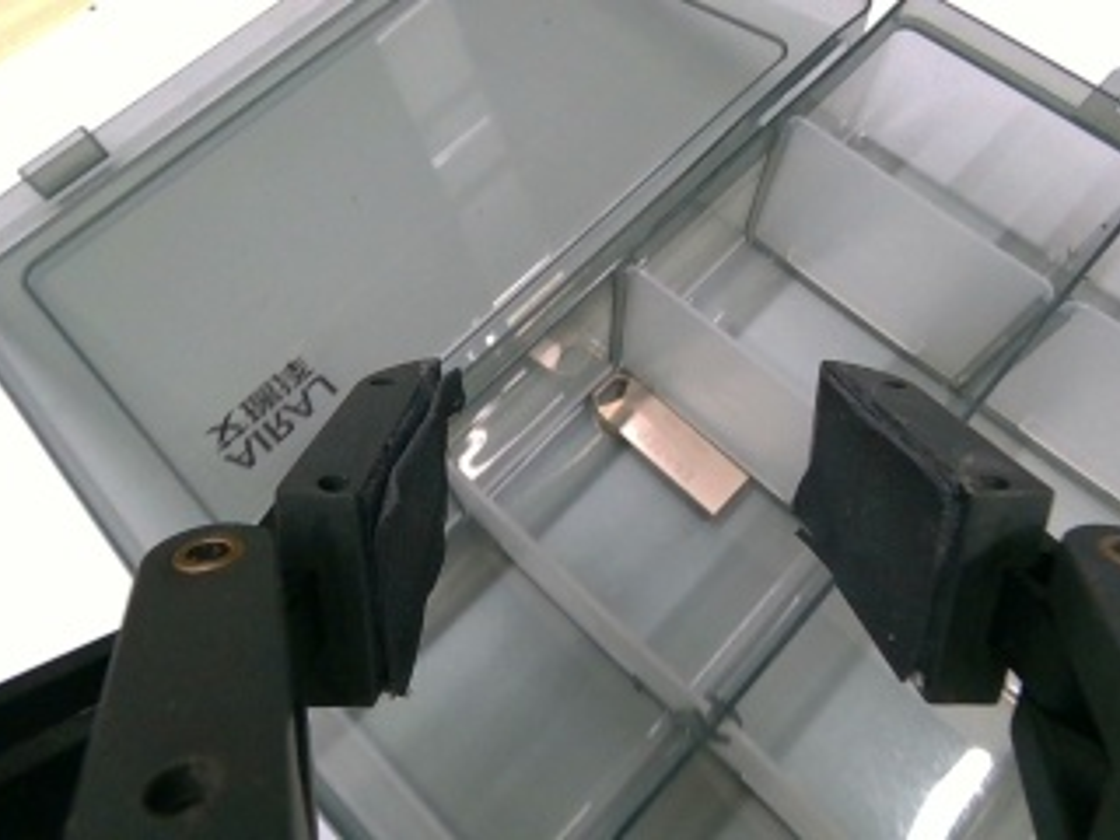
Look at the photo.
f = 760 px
Operator: How much jaw opening does the small shiny coppery strip @ (673, 449) require? Tell me briefly.
Robot: 1.3 cm, roughly.
Operator: How long is the small shiny coppery strip @ (673, 449) from one end to the other? Tell me briefly.
Robot: I'd put the small shiny coppery strip @ (673, 449) at 3.8 cm.
